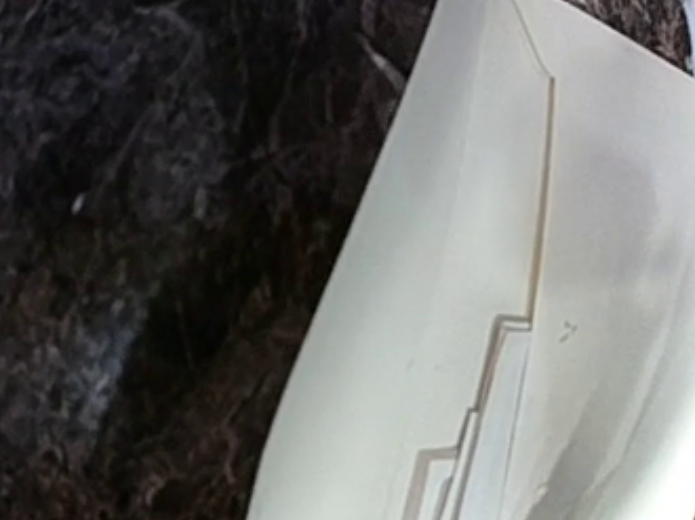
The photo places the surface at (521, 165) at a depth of 12.0 cm.
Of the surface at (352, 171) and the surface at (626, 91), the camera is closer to the surface at (352, 171).
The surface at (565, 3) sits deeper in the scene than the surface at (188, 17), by 3.8 cm.
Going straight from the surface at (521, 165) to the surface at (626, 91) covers 3.6 cm.
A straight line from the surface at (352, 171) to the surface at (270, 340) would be 2.6 cm long.
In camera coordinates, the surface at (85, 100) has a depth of 8.0 cm.
